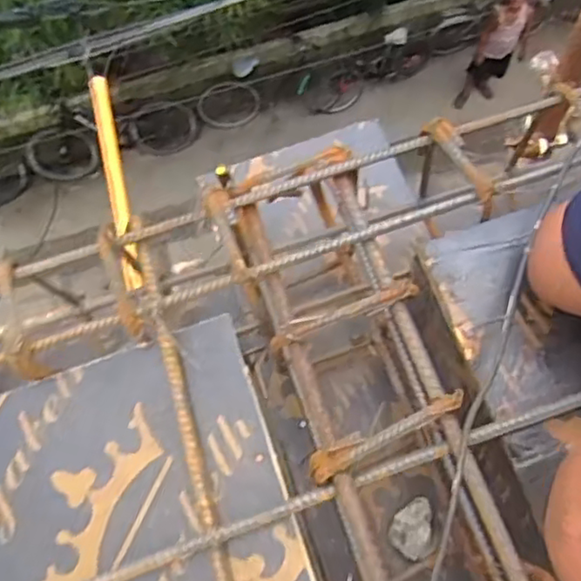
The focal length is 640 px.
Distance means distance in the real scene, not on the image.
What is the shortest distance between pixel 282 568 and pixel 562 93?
56.9cm

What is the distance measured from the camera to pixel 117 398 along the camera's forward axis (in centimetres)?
65.5

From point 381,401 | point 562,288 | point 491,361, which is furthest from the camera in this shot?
point 381,401

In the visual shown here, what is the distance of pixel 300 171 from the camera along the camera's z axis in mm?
679

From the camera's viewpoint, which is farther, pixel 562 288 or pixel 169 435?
pixel 169 435

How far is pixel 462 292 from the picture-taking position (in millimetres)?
651

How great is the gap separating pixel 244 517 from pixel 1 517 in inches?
8.92

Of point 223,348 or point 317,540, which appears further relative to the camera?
point 317,540

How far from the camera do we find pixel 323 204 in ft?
2.867

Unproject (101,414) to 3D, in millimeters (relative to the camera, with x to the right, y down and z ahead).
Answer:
(-181, 117, 651)

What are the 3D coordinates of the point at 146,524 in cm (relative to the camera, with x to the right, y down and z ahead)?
(-12.7, 20.8, 61.1)

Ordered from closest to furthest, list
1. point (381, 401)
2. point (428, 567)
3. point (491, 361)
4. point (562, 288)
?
point (562, 288), point (491, 361), point (428, 567), point (381, 401)

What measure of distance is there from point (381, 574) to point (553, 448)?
0.641 feet

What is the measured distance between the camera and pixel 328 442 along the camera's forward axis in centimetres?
58.8

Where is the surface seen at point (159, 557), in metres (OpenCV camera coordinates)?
(-0.110, 0.227, 0.586)

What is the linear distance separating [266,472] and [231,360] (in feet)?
0.369

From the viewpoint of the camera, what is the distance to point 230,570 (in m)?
0.592

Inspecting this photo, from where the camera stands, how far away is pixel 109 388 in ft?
2.155

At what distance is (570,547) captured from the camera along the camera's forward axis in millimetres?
260

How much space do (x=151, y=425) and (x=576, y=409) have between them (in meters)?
0.405

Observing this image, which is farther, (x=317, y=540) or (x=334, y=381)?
(x=334, y=381)

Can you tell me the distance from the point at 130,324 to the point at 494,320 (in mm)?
359

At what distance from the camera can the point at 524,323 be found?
2.093ft
